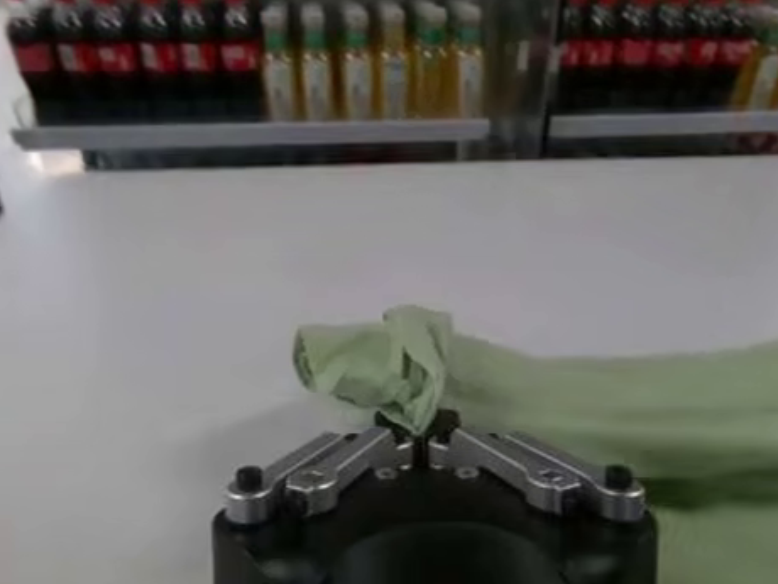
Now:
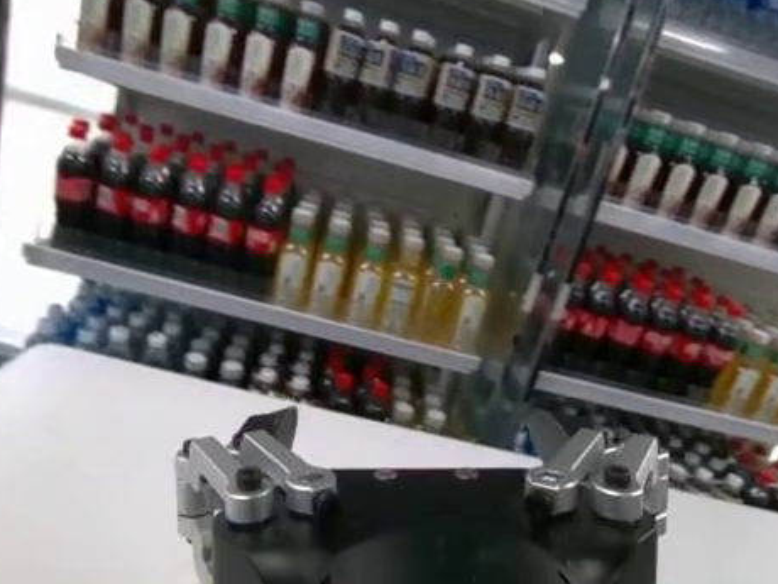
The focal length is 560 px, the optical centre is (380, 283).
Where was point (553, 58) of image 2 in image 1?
out of view
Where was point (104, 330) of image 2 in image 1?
hidden
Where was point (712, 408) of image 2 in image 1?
[736, 109]
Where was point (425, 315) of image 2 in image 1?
[424, 91]
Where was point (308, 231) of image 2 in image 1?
[282, 33]
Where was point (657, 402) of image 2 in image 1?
[677, 118]
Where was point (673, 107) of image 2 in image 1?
out of view
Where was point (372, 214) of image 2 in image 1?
[343, 2]
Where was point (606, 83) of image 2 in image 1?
out of view
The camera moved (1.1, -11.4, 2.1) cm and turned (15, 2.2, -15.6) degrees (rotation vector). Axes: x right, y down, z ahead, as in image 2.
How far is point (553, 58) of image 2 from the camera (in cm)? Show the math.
Match in image 1: out of view, so can't triangulate
Estimated depth ~ 110.1 cm
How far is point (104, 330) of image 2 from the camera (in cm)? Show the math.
Match in image 1: hidden, so can't triangulate
Estimated depth ~ 116.4 cm
